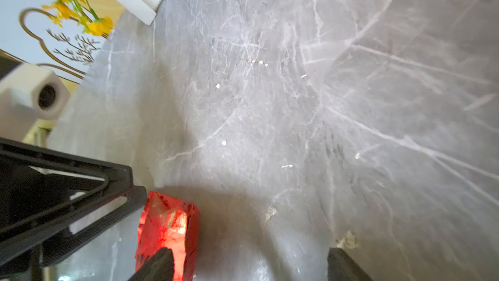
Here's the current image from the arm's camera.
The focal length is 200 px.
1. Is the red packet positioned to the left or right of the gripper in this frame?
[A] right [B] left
B
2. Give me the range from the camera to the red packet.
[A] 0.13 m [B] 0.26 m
A
